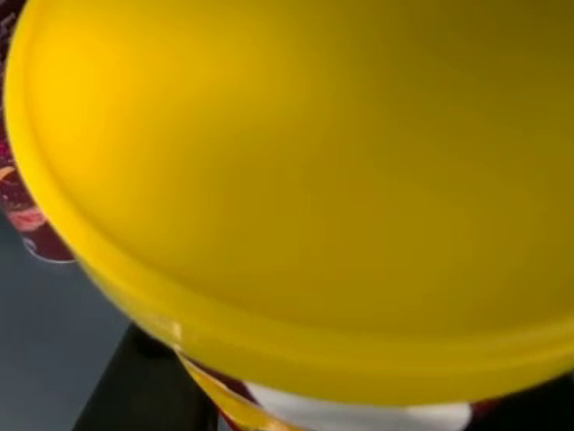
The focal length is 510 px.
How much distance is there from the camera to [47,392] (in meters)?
0.269

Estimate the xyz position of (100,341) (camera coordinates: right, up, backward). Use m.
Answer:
(-0.107, -0.072, -0.288)

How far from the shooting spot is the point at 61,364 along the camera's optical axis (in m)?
0.279

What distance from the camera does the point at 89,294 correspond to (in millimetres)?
306

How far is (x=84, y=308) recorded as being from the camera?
0.983ft

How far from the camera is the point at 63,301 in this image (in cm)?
30.3

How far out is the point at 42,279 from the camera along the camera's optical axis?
311 millimetres

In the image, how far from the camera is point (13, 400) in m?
0.266

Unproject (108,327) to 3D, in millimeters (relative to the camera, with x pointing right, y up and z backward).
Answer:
(-105, -66, -293)

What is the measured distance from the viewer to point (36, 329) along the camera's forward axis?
29.1 cm

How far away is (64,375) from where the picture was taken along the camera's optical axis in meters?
0.275
